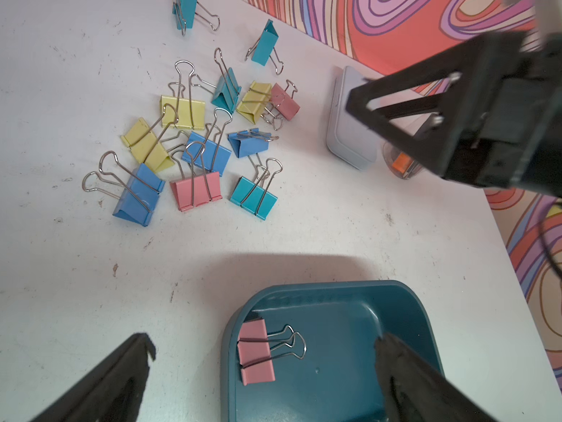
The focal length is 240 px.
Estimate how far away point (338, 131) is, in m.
0.390
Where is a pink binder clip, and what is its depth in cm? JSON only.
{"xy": [256, 357], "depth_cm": 22.4}
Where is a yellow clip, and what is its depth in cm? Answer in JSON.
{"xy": [251, 106], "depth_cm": 33.7}
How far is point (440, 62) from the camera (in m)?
0.141
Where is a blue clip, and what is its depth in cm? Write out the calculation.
Location: (129, 210)
Opposite edges: (129, 220), (152, 172)
Apparent span = √((152 - 129)² + (220 - 172)²) = 53 px
Real span ≈ 5.3 cm
Depth = focal length · real span / apparent span = 240 · 5.3 / 53 = 24.0 cm
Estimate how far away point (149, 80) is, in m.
0.306
